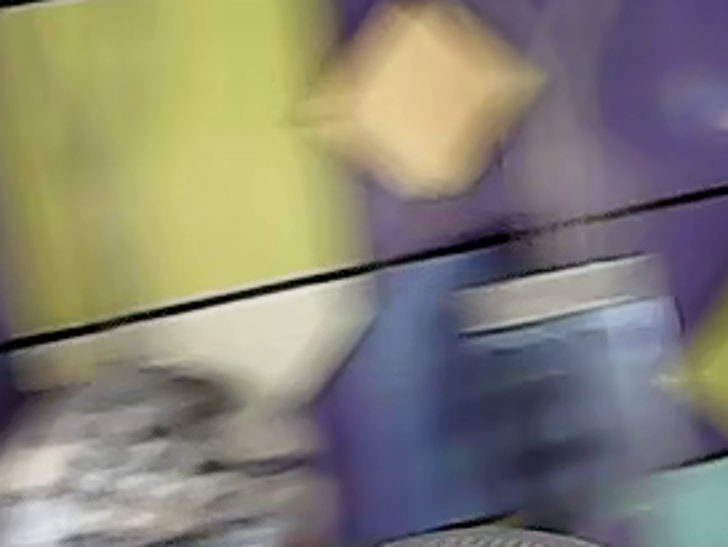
How far apart are the point at [38, 422] and the point at [222, 505] in real space, point to point in centimetres? Leave out the unit.
4.0
Measure how far the point at [345, 238] and the point at [526, 236] are from each other. Use centimetres. Leave out the unit.
3.7
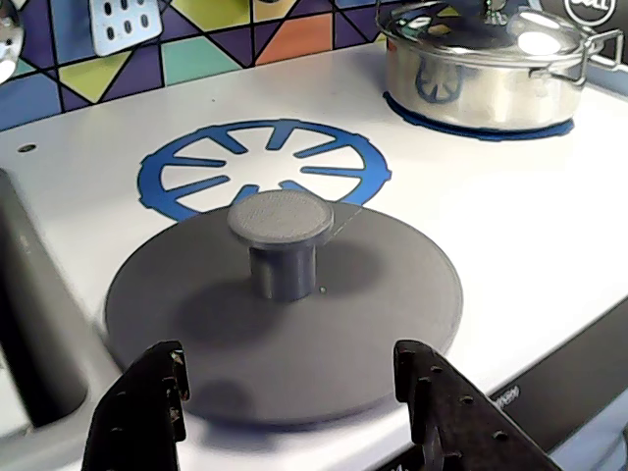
How far apart are the table at [511, 226] and the lid at [284, 314] in real space, point to point in centimetres? Leave out the unit.
8.7
Measure how far the point at [227, 407] and the point at [172, 311] are from each other. Use centimetres. Leave out the unit.
3.7
